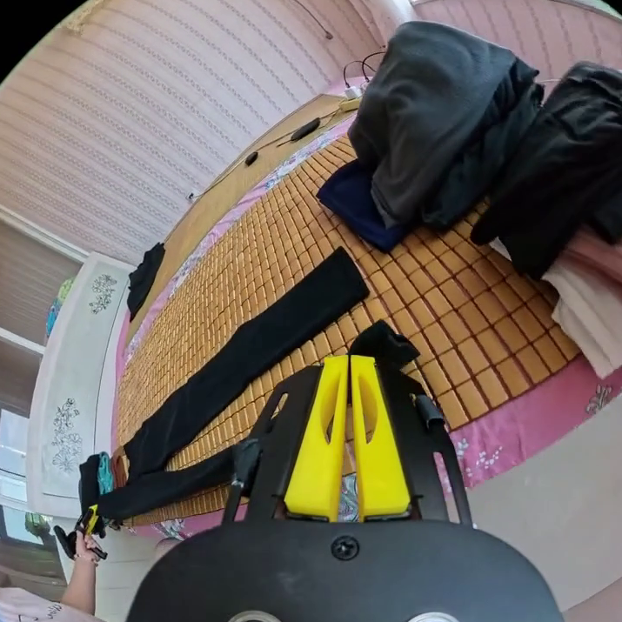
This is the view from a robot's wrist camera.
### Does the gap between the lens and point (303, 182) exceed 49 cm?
yes

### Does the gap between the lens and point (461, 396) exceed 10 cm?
yes

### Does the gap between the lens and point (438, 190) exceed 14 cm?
yes

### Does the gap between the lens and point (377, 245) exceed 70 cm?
no

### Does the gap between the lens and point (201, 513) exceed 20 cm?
yes

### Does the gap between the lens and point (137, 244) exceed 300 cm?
no

